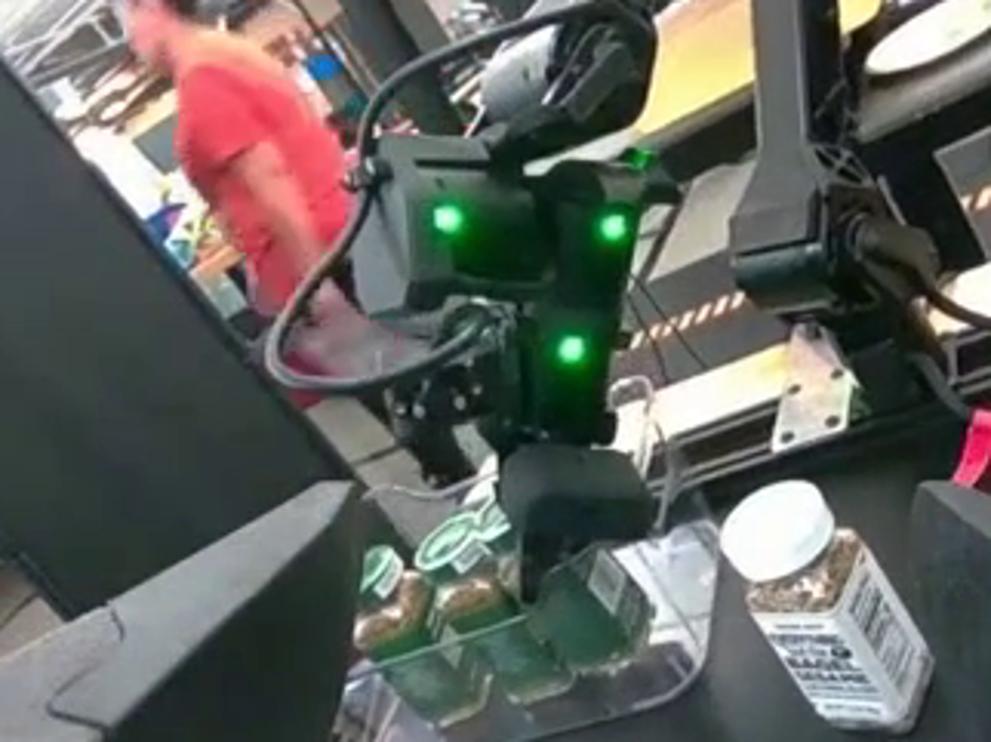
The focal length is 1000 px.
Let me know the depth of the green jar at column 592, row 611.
Roughly 51.0 centimetres.
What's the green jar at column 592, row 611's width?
Roughly 5.5 centimetres.
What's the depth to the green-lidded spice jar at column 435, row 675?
Roughly 57.2 centimetres.
